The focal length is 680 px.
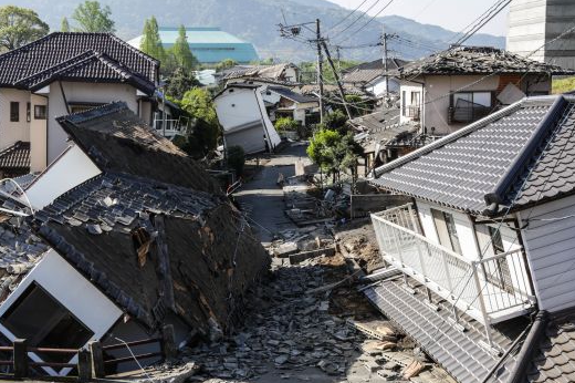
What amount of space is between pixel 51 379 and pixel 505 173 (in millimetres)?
8643

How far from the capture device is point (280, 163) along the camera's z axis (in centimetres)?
4781

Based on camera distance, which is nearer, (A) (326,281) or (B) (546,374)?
(B) (546,374)

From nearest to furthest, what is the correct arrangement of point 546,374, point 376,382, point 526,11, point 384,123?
point 546,374 < point 376,382 < point 384,123 < point 526,11

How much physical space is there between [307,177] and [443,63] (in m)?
13.2

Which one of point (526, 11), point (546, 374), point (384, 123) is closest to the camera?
point (546, 374)

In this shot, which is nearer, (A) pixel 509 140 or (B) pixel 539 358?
(B) pixel 539 358

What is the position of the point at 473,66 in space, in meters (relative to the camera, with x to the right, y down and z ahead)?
(7.48, -5.00, 27.41)

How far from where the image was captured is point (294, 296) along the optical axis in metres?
19.2

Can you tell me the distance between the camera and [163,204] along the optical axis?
55.2 feet

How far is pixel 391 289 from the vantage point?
53.5ft

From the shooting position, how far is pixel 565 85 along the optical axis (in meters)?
44.5

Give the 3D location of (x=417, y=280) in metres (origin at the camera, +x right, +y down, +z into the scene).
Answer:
(2.86, 1.96, 14.94)

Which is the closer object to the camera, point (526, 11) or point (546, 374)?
point (546, 374)

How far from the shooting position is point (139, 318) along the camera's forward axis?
12.5 m

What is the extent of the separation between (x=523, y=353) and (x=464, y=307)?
1.88m

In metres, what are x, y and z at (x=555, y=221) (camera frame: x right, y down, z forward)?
(4.23, 0.48, 10.74)

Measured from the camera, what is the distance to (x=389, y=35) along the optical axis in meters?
55.2

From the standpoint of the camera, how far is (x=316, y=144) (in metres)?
33.9

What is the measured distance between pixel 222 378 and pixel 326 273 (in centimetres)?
910

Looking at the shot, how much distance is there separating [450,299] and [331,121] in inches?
1219

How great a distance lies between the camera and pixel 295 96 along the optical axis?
65.8 m

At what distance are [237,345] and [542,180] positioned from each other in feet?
23.0
